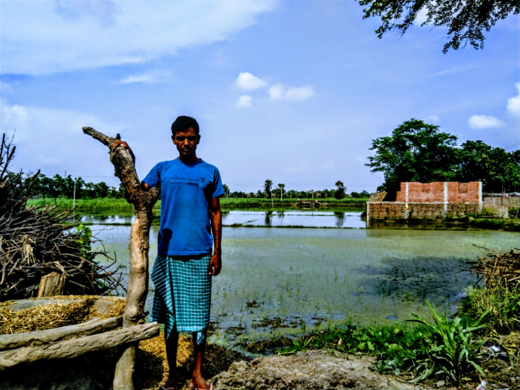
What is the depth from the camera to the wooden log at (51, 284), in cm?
276.4
